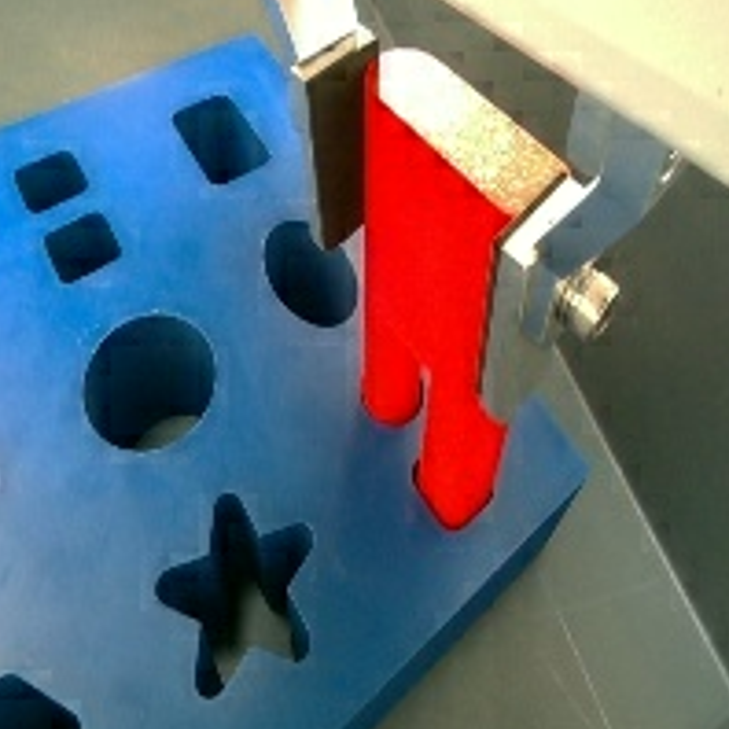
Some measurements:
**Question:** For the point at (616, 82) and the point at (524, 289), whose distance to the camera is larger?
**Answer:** the point at (524, 289)

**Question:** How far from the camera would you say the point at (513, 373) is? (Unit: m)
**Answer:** 0.121 m

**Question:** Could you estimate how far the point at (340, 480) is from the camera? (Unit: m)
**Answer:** 0.187 m

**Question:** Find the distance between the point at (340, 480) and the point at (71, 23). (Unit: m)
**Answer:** 0.315 m

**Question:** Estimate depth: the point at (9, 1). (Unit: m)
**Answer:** 0.377 m

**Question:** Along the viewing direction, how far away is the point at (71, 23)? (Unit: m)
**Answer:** 0.372 m

